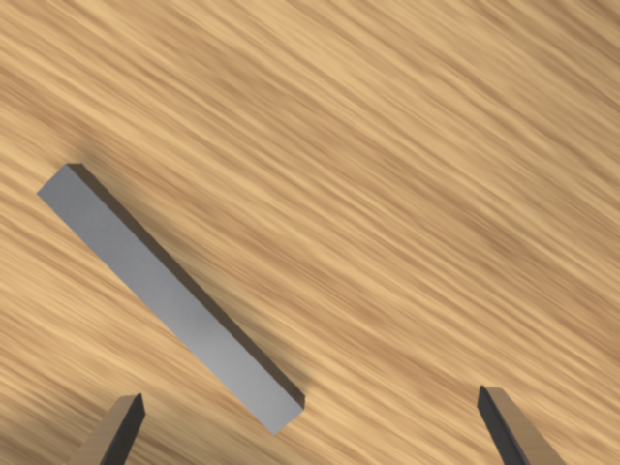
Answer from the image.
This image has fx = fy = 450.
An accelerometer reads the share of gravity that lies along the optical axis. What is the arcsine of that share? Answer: About 81°
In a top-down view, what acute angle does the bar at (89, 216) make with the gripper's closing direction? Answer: About 49°
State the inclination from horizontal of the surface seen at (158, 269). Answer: About 1°
